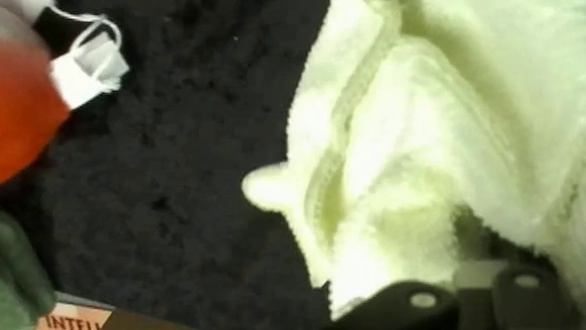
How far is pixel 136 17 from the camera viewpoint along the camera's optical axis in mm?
294

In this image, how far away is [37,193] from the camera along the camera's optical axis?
361mm

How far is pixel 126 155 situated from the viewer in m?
0.334

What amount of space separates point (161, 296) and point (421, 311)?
0.910 feet

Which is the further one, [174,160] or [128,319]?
[128,319]

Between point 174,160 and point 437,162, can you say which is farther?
point 174,160

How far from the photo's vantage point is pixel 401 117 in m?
0.154

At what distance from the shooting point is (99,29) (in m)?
0.301

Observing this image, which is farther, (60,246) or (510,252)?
(60,246)

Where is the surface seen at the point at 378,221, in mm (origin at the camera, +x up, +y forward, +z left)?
(-12, 155, -18)

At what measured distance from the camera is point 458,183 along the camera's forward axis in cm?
14.1

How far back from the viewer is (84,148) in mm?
339

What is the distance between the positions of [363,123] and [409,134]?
0.016 meters

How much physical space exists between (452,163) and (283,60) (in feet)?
0.502

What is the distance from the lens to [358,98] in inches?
6.51

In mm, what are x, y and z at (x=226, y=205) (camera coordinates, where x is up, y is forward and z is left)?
(-18, 333, 28)

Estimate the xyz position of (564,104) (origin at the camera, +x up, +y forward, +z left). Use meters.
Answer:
(0.012, 0.135, -0.052)

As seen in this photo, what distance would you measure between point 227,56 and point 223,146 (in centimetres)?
4.2

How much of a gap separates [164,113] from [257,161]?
42mm

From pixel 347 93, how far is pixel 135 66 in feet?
0.527

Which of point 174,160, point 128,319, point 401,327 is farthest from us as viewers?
point 128,319

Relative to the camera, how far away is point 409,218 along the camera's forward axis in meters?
0.150

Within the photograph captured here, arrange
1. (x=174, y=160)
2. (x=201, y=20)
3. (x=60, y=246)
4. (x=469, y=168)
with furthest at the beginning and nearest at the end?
(x=60, y=246), (x=174, y=160), (x=201, y=20), (x=469, y=168)
